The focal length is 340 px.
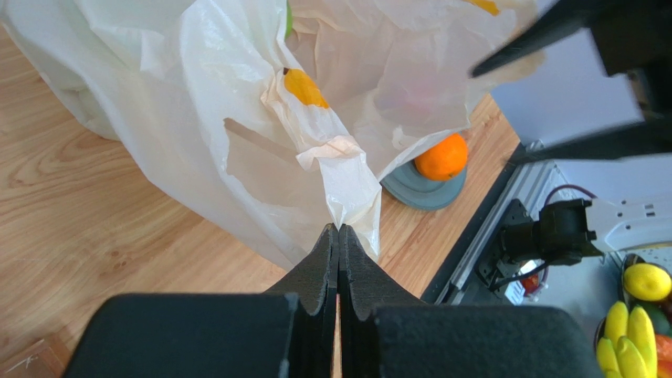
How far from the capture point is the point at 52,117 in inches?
11.78

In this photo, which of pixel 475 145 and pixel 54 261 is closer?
pixel 54 261

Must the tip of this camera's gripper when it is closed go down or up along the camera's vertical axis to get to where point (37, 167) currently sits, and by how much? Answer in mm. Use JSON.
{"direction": "up", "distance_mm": 40}

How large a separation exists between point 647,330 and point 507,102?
0.504 meters

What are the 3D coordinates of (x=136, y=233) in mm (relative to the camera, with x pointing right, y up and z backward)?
(-187, -38, -310)

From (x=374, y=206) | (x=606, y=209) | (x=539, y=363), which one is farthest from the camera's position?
(x=606, y=209)

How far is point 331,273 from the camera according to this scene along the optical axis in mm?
96

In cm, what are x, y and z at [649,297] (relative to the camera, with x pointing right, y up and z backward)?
(65.2, -22.2, -71.3)

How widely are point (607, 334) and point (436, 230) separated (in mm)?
412

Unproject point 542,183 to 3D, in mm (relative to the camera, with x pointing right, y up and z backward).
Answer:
(430, 19, -722)

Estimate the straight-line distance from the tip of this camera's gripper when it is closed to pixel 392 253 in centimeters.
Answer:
32.6

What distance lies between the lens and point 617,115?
2.160ft

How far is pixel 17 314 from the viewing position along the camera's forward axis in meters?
0.256

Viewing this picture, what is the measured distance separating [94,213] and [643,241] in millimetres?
605

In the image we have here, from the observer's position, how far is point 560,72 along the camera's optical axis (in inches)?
26.04

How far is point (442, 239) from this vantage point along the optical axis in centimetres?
51.8

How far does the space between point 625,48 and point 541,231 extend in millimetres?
376

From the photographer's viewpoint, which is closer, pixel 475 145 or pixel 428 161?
pixel 428 161

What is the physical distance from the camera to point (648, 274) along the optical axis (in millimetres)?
721

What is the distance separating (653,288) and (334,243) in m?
0.902

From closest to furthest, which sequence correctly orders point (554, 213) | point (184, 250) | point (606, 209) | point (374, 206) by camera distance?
1. point (374, 206)
2. point (184, 250)
3. point (606, 209)
4. point (554, 213)

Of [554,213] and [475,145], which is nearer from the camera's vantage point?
[554,213]

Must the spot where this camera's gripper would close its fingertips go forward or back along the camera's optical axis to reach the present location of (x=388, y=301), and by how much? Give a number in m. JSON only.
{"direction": "back", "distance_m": 0.074}

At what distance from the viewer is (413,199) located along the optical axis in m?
0.482

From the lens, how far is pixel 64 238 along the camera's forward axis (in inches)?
11.08

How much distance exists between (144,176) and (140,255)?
0.246 feet

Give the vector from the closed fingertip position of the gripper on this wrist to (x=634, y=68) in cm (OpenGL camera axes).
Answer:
(16.9, 9.0, -4.3)
